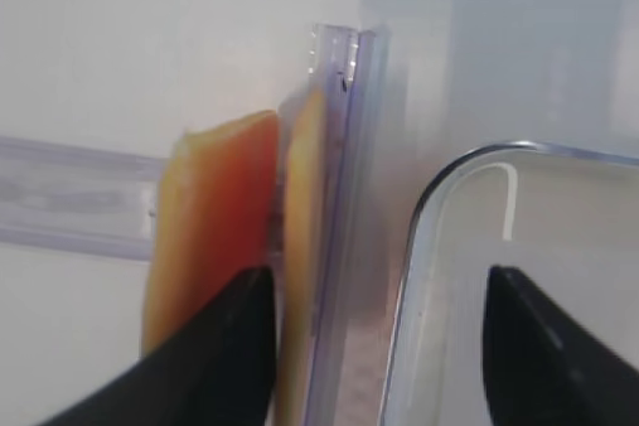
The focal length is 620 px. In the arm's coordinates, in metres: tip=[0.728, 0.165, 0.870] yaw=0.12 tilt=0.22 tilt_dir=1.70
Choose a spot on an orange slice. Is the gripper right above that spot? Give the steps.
Orange slice: at (195, 261)
Going straight down, the gripper lands at: (376, 195)
Error right in the image ≈ -0.032 m
Error up in the image ≈ 0.010 m (measured parallel to the ground, though from here the point appears below the landing spot)
Image right, in the arm's axes = (cos(yaw), sin(yaw)) = (cos(0.12), sin(0.12)) = (0.993, 0.120)
Image up, in the arm's axes = (-sin(yaw), cos(yaw)) = (-0.120, 0.993)
Move = error right · image right + error up · image up = -0.032 · (0.993, 0.120) + 0.010 · (-0.120, 0.993) = (-0.033, 0.006) m
New position = tip + move = (0.728, 0.165) + (-0.033, 0.006) = (0.695, 0.171) m
Distance to move = √((-0.033)² + 0.006²) = 0.034 m
Lined up (within 0.02 m)? 0.034 ≥ 0.02, so no
